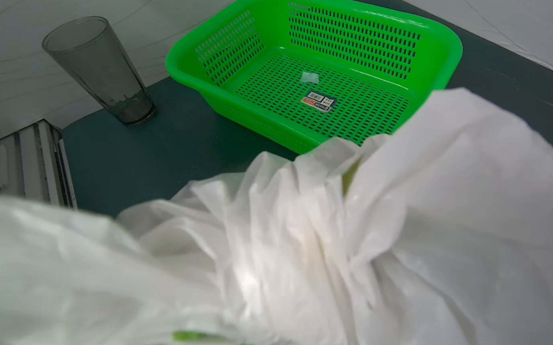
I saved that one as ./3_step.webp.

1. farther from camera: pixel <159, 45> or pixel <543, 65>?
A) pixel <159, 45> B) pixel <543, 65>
A
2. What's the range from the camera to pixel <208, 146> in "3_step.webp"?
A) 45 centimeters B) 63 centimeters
A
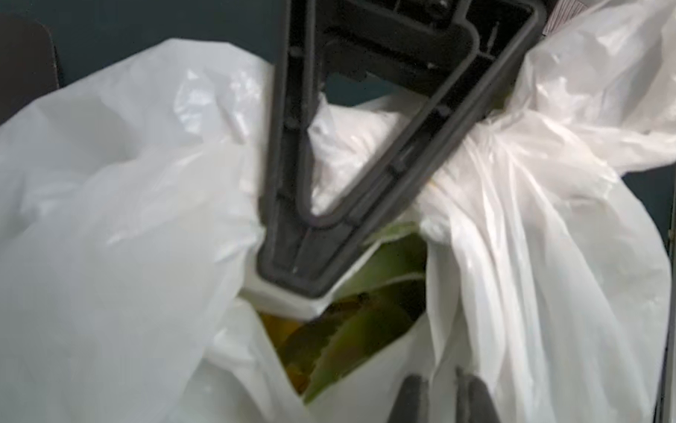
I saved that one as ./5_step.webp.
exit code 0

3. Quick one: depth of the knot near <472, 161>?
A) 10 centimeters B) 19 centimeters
A
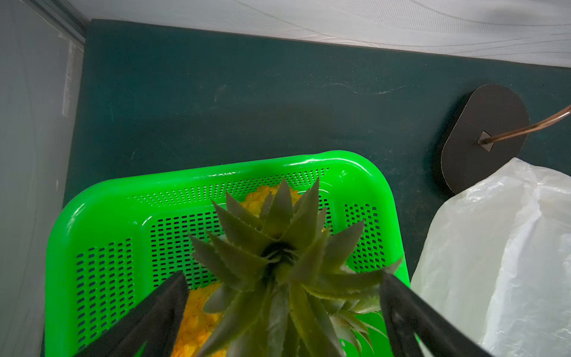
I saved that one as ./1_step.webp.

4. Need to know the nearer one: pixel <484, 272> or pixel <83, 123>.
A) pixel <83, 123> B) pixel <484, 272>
B
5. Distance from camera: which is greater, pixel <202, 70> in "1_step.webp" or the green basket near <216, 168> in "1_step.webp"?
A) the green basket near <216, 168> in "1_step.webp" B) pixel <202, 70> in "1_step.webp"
B
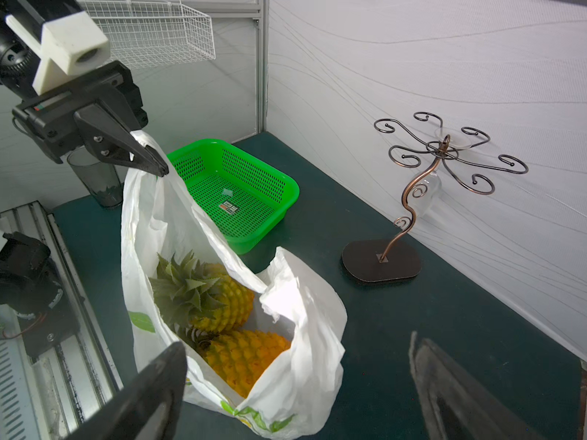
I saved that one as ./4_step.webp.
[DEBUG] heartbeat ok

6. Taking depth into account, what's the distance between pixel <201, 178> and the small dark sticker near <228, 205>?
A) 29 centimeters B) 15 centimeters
B
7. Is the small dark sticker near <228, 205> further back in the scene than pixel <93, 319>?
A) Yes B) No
A
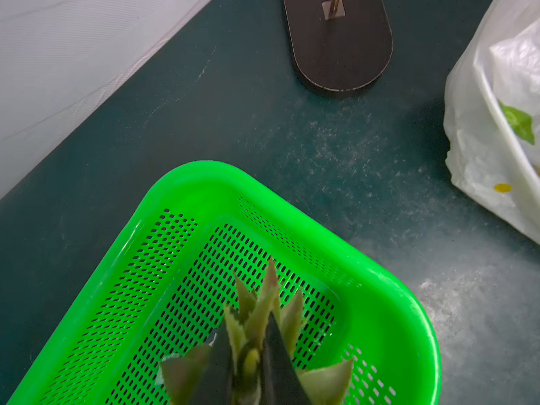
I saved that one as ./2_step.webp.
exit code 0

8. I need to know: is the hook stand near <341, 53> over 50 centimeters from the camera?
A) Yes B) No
B
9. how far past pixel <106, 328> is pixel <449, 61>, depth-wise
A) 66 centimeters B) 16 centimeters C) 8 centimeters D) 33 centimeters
C
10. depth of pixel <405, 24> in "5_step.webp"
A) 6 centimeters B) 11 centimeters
B
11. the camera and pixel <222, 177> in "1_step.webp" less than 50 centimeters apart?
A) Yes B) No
A
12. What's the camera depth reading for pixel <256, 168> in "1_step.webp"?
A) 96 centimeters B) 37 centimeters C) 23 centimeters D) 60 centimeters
C
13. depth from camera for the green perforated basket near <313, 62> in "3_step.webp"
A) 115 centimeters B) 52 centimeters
B
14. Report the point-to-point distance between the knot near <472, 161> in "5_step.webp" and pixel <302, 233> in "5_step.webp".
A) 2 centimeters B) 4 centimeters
B
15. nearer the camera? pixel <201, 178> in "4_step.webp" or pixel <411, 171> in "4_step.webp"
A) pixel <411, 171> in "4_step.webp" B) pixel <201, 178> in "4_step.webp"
A
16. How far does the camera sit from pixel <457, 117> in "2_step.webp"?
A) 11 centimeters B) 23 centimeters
B
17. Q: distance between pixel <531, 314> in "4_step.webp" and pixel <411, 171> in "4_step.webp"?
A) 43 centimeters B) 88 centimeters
A
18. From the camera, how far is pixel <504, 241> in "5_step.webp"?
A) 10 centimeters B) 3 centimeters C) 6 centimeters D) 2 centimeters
A
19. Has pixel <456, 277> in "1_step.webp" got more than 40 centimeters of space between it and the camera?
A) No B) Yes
A
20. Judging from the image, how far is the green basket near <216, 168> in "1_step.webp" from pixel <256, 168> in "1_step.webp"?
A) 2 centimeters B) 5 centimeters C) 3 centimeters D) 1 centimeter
B
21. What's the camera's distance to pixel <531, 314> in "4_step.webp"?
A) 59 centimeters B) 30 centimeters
A
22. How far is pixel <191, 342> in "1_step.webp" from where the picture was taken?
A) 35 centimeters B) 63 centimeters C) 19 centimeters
C
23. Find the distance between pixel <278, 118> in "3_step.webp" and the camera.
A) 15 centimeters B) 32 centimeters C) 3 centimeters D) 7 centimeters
B
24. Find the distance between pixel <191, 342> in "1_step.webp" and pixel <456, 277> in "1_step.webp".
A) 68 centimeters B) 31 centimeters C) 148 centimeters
B
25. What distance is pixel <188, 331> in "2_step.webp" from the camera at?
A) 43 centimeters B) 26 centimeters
B
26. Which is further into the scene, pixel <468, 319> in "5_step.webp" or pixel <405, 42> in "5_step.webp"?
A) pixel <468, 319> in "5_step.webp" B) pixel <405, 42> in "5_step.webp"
B
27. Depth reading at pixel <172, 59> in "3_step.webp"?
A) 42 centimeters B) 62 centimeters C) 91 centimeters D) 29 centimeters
A
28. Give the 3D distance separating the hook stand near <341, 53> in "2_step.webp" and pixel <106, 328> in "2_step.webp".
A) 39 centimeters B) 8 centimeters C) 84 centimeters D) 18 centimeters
A
